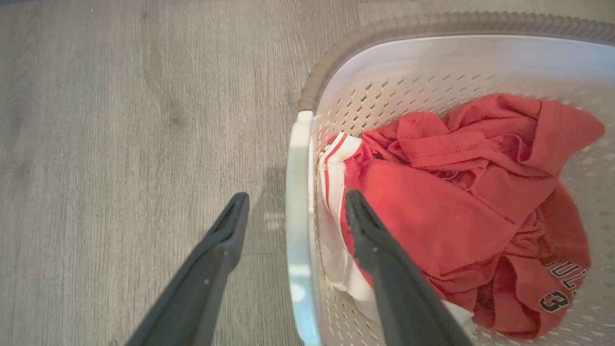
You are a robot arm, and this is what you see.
The spot at (450,36) sits 15 centimeters from the camera.
Between the spot at (228,86) and the spot at (488,146), the greater distance from the camera belongs to the spot at (228,86).
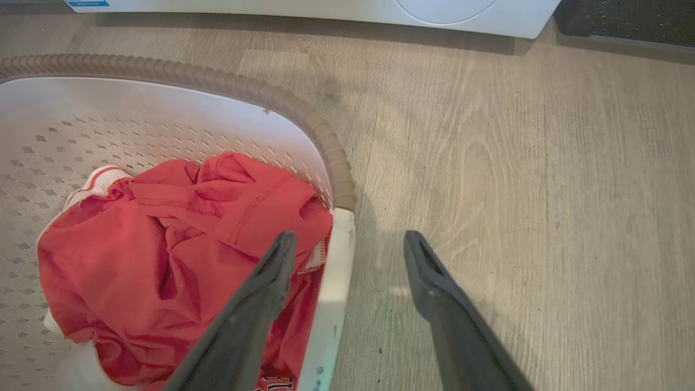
The spot at (486,266) sits 26 centimeters from the camera.
Between the spot at (162,291) and the spot at (504,308), the greater distance from the camera belongs to the spot at (504,308).
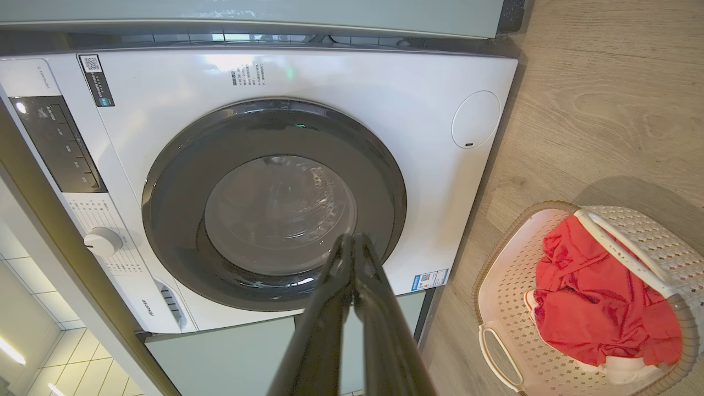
The spot at (526,306) sits 50 centimeters from the camera.
Between the spot at (299,171) and the spot at (555,259), the greater distance from the camera belongs to the spot at (299,171).
